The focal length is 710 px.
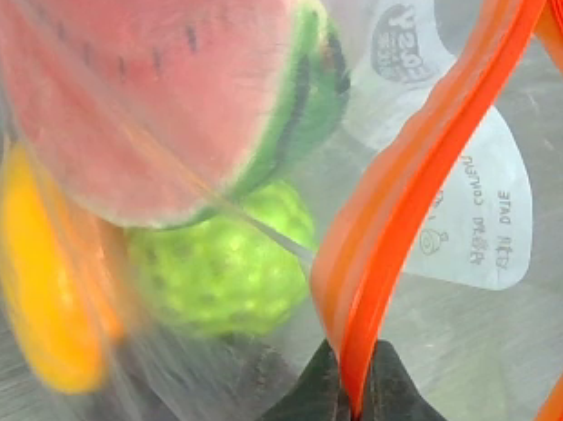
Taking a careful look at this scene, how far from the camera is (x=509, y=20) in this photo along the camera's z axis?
5.10 inches

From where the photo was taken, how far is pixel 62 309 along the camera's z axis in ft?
0.982

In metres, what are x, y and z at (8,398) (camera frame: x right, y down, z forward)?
(-0.124, 0.086, 0.333)

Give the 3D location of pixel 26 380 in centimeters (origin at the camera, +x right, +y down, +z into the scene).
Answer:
(-11.6, 7.8, 33.5)

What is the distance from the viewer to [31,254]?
0.975ft

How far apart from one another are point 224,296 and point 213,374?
0.055m

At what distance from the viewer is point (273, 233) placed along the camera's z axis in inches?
10.75

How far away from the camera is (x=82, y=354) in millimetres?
303

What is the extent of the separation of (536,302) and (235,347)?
0.203 meters

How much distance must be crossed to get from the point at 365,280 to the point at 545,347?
32.5cm

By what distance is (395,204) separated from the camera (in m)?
0.122

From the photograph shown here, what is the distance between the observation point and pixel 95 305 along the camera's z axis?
0.995 feet

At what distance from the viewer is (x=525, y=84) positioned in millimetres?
416

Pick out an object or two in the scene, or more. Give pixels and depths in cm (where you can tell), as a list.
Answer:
- zip-top bag (473, 193)
- red watermelon slice (137, 66)
- bumpy green fruit (218, 265): 26.9 cm
- red-orange zipper (418, 138)

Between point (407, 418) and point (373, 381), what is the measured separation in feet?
0.057
